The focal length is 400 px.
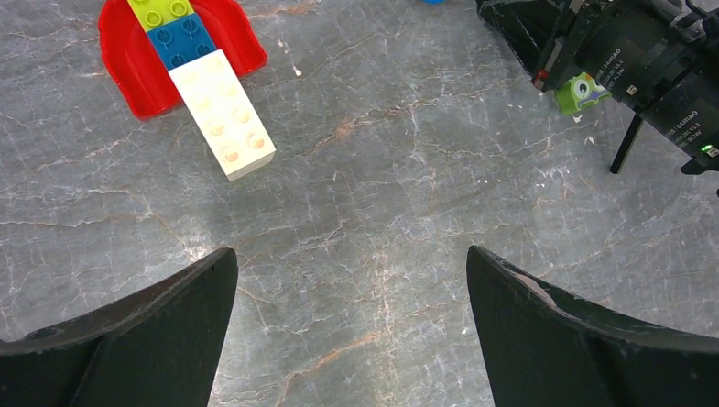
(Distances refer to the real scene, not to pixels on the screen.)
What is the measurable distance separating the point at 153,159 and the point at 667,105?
0.33 metres

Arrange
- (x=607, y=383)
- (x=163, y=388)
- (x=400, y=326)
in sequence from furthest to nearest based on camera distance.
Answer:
(x=400, y=326)
(x=163, y=388)
(x=607, y=383)

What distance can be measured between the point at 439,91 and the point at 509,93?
7.0cm

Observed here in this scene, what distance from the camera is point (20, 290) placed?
25.4cm

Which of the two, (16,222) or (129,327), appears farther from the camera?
(16,222)

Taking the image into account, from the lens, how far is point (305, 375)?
1.001ft

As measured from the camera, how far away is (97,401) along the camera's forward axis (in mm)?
69

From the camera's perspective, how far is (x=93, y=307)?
26.6 cm

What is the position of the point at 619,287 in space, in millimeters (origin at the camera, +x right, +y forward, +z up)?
(258, 392, -83)

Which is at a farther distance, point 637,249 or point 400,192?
point 637,249

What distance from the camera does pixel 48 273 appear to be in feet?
0.85

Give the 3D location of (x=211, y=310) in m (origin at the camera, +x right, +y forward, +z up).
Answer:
(-0.046, 0.122, -0.033)

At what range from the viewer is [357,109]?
0.32 metres

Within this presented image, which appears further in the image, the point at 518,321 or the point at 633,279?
the point at 633,279

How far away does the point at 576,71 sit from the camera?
0.943ft

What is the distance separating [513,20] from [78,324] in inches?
13.37

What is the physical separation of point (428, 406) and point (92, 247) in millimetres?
288

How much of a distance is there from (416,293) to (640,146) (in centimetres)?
28.1

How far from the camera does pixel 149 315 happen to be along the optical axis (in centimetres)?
8.6

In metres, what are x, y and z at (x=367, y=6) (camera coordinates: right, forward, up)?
(0.006, 0.323, 0.160)

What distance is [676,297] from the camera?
413mm

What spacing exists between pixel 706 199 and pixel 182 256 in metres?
0.52

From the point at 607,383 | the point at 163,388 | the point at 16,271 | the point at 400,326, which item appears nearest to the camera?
the point at 607,383
